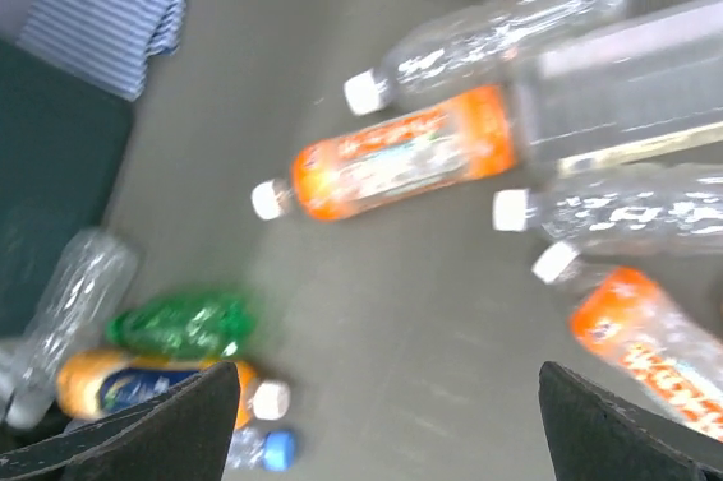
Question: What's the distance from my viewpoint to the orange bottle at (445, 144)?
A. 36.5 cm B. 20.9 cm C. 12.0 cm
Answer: A

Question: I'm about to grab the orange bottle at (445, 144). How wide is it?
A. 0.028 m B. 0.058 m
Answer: B

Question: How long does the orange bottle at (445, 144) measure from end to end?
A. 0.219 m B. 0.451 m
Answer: A

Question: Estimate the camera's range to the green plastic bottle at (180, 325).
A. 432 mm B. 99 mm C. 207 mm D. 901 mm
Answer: A

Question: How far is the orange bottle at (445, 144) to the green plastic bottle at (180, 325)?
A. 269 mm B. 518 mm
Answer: A

